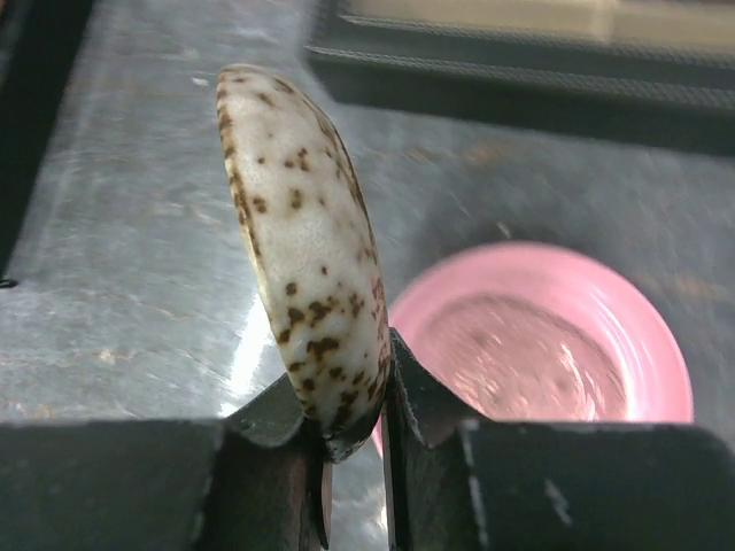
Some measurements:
How big is the depth gap between the plate @ (551, 350) and the speckled bowl @ (302, 230)?
Answer: 23.6 cm
Now find how far the point at (550, 60) is from the speckled bowl @ (302, 230).
Answer: 23.0 cm
which one is more distant the point at (717, 411) or the point at (36, 230)
Answer: the point at (36, 230)
Is the gap between the camera and the point at (316, 276) smaller than 5 cm?
Answer: no
In this image, is the point at (419, 522) over 5 cm away from the camera?
Answer: yes
